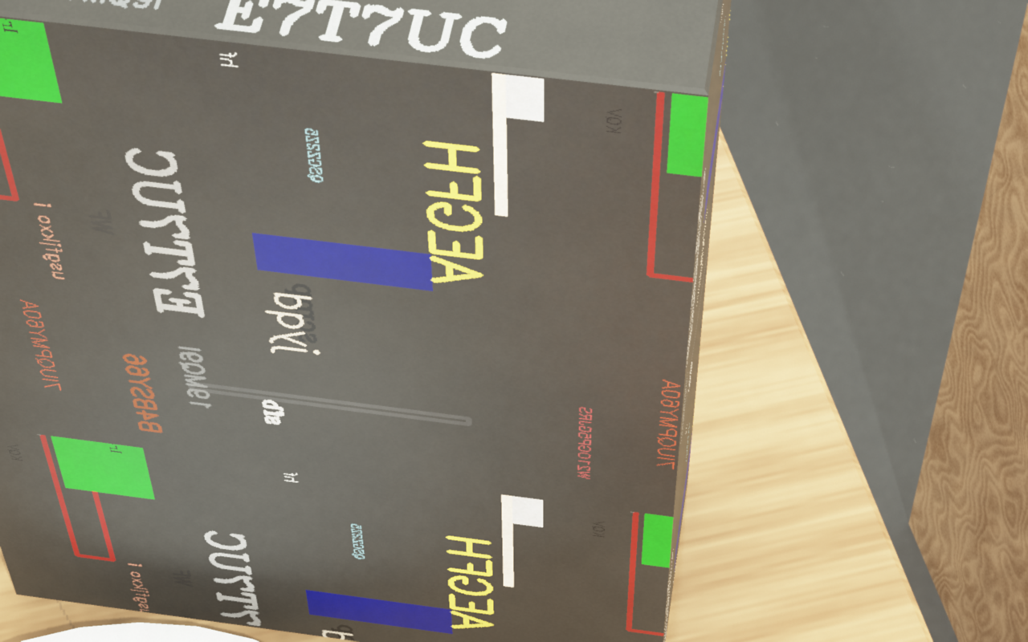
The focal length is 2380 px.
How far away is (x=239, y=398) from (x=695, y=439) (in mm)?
160

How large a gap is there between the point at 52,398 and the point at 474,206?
129 millimetres

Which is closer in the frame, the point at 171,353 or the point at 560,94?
the point at 560,94

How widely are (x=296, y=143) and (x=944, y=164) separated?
4.536ft

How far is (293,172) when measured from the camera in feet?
1.50

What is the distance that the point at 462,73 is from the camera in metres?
0.43

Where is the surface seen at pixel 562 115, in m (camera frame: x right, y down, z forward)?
(0.009, -0.037, 0.432)

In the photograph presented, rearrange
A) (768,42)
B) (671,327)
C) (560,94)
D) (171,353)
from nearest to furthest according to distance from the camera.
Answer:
(560,94) → (671,327) → (171,353) → (768,42)

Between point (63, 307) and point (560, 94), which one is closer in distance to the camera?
point (560, 94)

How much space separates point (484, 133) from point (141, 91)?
2.57 inches

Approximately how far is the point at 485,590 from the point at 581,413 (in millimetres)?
81

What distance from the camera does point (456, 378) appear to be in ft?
1.65

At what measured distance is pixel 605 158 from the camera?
0.44 meters

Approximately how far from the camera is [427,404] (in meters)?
0.51

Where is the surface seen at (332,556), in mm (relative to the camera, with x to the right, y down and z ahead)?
(-43, 56, 569)

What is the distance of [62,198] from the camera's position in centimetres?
47.5

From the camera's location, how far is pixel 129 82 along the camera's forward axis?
0.44 m

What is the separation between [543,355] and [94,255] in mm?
95

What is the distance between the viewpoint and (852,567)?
0.61m

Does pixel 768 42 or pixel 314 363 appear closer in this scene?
pixel 314 363

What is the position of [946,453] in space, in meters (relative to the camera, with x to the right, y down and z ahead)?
(0.269, 0.082, 1.478)

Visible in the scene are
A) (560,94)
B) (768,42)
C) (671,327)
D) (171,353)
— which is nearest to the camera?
(560,94)

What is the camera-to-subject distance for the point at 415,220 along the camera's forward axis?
0.46 metres
